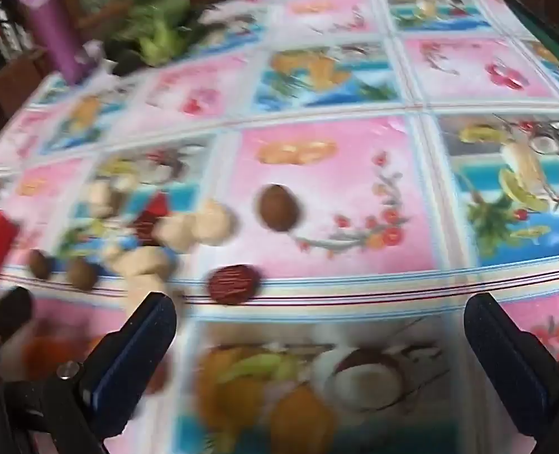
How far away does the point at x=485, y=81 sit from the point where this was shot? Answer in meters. Around 0.236 meters.
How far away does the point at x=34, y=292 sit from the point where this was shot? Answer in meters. Around 0.207 meters.
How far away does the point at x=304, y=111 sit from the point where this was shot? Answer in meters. Around 0.256 meters.
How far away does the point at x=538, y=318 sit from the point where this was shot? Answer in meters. Around 0.124 meters.
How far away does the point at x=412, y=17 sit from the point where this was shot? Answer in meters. Around 0.337 meters.
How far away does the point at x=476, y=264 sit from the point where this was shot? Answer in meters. Around 0.150 meters.
